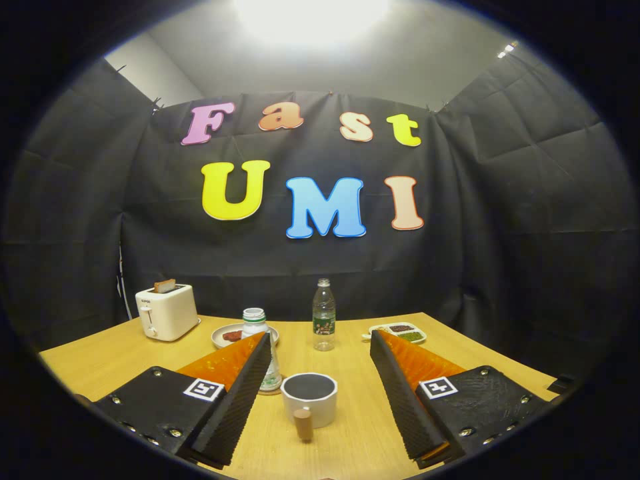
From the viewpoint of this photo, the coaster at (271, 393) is 29 centimeters away.
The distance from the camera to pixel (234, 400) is 6 centimeters.
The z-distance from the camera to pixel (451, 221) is 86 centimeters.
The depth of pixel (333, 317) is 50 centimeters.
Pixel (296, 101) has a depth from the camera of 87 centimeters.
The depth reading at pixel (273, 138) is 85 centimeters.
